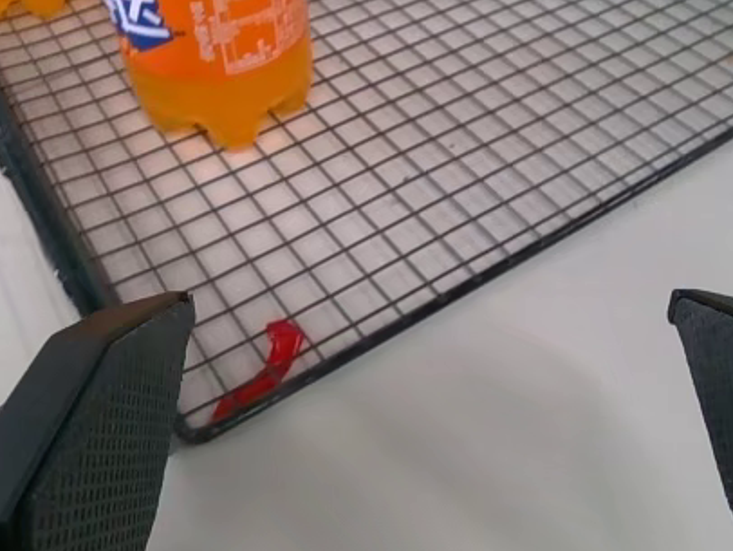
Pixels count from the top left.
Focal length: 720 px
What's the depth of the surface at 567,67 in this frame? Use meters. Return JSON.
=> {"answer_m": 0.269}
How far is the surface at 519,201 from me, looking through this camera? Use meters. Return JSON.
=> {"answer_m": 0.228}
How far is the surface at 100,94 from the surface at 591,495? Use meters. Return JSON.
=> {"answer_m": 0.219}
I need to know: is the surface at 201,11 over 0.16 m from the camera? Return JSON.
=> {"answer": true}
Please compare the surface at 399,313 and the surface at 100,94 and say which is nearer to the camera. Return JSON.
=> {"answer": "surface at 399,313"}
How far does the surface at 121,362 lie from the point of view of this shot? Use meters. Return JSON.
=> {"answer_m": 0.079}
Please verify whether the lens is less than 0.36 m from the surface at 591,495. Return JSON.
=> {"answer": true}
